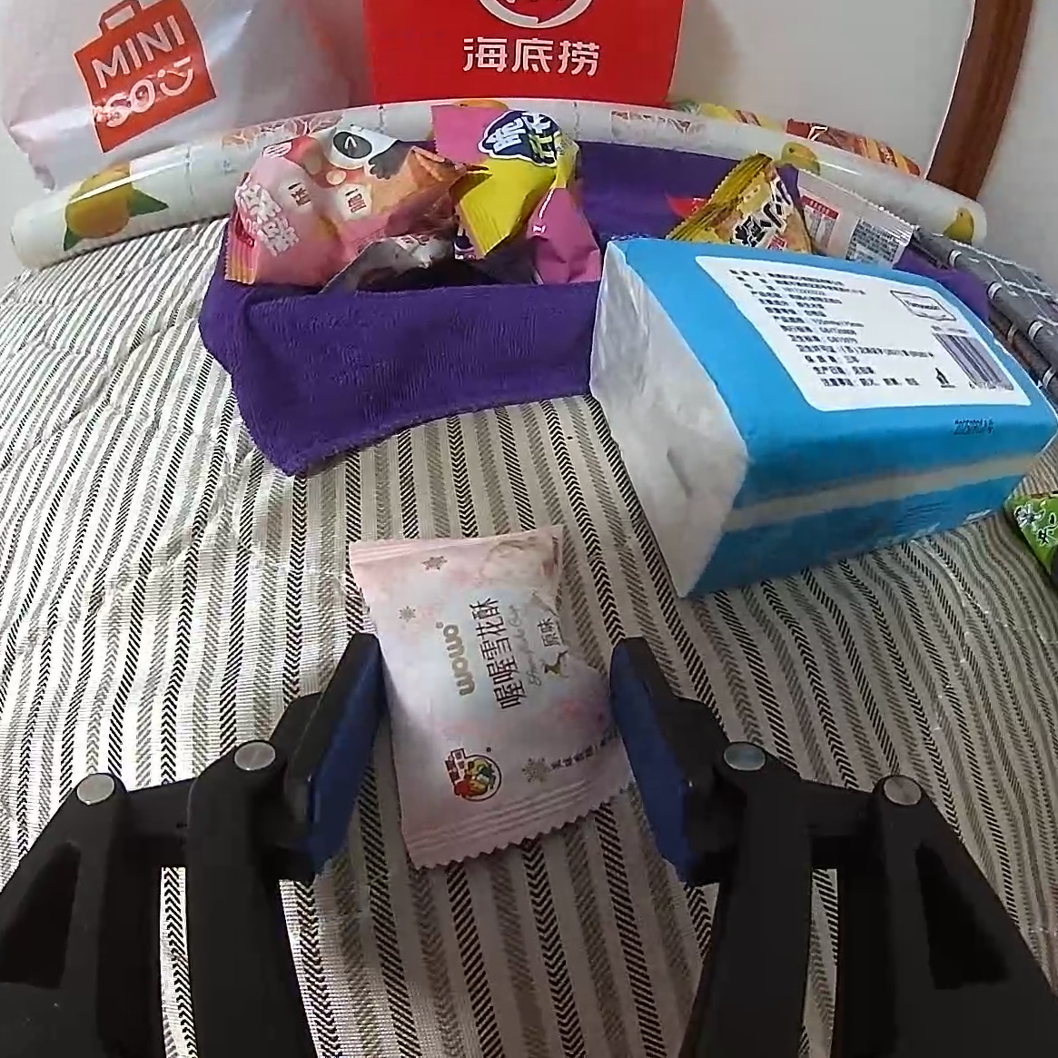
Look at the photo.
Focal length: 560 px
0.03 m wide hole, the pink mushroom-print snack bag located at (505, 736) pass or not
Nope.
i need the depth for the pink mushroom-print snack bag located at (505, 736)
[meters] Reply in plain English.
That's 0.107 m.
